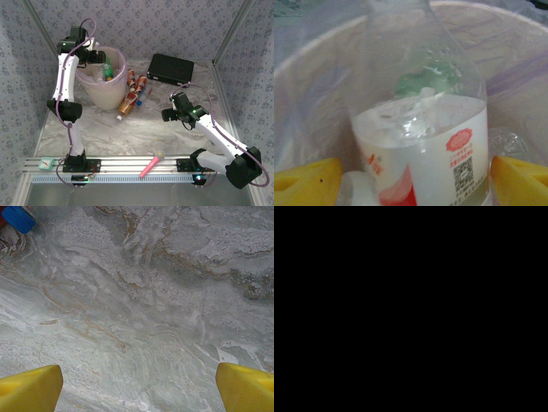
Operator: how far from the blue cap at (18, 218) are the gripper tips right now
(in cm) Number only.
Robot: 22.8
